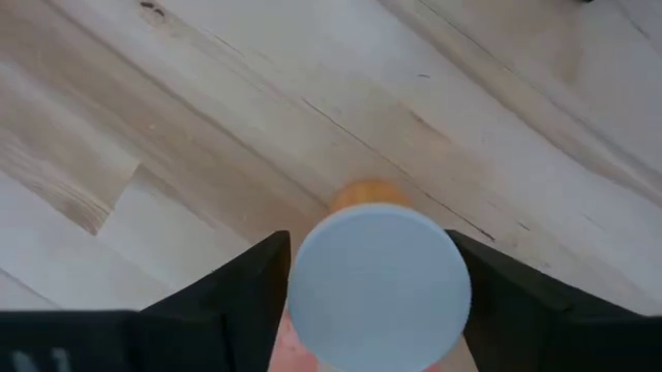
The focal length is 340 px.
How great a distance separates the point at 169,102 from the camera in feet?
0.47

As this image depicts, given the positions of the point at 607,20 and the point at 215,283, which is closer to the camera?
the point at 215,283

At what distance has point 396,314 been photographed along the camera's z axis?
0.07 meters

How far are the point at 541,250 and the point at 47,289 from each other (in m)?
0.23

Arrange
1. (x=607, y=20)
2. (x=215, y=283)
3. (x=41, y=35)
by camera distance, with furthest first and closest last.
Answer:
1. (x=41, y=35)
2. (x=607, y=20)
3. (x=215, y=283)

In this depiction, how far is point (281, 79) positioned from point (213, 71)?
29mm

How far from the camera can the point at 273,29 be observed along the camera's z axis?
0.13 meters

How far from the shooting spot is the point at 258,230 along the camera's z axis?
147mm

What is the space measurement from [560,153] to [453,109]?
46 mm

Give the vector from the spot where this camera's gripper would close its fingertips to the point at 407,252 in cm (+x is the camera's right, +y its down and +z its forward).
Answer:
(0.5, -0.4, -3.6)

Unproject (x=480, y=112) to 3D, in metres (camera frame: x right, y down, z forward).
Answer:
(0.058, -0.030, 0.132)

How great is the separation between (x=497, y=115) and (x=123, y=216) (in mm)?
168

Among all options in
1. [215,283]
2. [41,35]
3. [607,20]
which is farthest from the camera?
[41,35]

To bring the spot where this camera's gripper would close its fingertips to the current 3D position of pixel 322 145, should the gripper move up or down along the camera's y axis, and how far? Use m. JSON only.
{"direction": "up", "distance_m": 0.036}

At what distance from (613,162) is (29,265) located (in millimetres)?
264

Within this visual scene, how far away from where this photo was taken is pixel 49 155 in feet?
0.49

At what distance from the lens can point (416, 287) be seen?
74mm

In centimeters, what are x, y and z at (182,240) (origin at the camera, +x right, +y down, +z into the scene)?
(-7.0, 2.4, 15.1)

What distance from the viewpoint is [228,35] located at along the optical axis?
0.447 ft

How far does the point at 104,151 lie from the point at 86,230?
3.9cm

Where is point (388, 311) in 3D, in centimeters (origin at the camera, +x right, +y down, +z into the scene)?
(1.2, 2.8, 7.4)

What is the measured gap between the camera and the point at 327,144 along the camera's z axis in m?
0.14

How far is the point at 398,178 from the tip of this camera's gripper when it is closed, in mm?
40

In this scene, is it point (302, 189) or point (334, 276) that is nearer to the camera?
point (334, 276)

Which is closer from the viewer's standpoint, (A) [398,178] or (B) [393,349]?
(B) [393,349]

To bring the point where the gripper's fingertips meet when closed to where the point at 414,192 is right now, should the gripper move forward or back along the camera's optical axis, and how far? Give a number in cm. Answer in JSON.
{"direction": "forward", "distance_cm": 3.0}

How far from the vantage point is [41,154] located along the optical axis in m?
0.15
